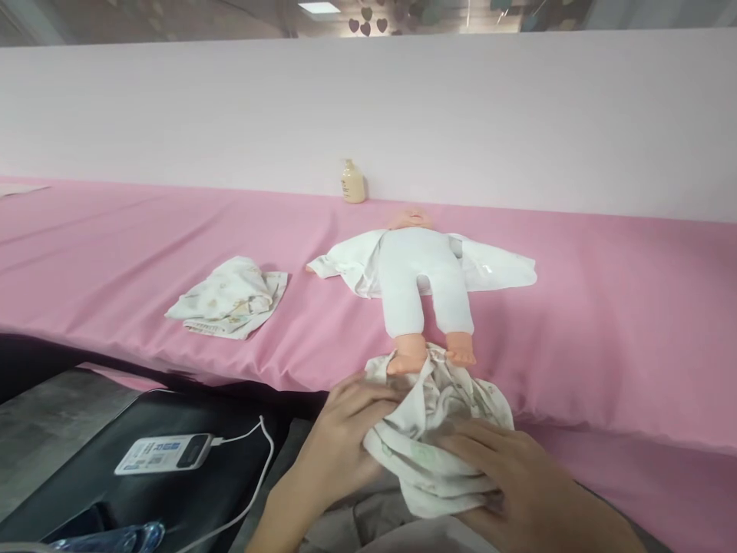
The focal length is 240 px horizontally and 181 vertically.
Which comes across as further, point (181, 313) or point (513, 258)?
point (513, 258)

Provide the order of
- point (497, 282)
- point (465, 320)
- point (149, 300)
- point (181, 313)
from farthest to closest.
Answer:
point (149, 300) → point (497, 282) → point (181, 313) → point (465, 320)

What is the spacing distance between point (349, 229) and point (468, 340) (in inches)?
20.51

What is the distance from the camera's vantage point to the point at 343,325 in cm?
40.6

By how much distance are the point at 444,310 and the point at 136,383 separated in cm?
120.7

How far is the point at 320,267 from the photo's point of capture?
0.52m

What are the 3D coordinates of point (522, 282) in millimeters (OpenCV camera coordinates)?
(321, 17, 456)

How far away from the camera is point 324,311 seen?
0.44 metres

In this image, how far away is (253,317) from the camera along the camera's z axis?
42.6cm

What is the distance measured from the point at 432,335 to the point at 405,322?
0.202 ft

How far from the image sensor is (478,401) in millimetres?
262

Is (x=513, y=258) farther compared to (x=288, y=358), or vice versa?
(x=513, y=258)

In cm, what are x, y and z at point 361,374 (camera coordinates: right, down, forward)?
(-0.6, 14.9, 27.8)

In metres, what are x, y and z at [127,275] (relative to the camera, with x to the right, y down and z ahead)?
(-0.511, -0.004, 0.601)

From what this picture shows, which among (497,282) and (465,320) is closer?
(465,320)

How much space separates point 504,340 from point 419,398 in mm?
196

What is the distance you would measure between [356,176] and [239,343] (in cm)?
71.8

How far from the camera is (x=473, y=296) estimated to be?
45.5cm

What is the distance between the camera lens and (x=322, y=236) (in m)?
0.68

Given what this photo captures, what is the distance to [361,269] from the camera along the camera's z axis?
490mm

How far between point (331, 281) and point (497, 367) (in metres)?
0.36

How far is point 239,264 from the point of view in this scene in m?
0.49

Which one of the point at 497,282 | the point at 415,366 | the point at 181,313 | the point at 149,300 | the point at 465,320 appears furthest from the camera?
the point at 149,300
